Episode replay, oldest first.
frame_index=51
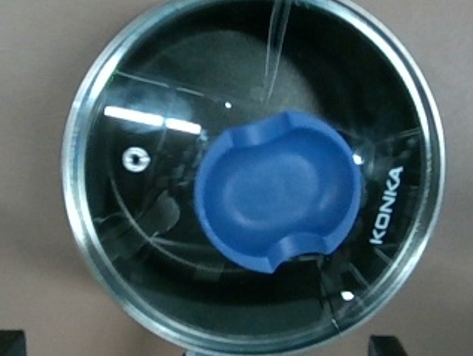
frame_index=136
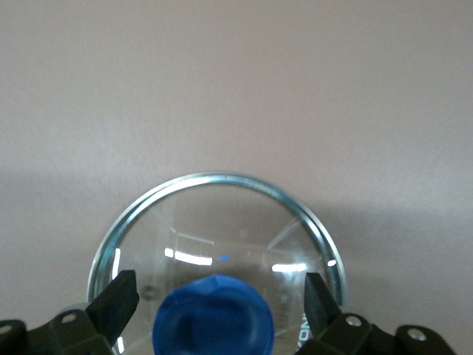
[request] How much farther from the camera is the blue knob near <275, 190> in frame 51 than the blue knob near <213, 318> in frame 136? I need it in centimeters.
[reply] 6.5
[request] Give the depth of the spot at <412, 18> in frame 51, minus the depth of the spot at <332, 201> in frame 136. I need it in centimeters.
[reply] 14.3
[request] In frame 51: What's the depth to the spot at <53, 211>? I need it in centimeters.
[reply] 33.7
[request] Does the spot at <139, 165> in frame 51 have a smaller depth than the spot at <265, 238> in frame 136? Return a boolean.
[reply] False
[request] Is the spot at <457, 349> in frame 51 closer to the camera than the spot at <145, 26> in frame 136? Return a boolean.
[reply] False
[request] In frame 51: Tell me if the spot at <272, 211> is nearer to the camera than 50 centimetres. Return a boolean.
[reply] True
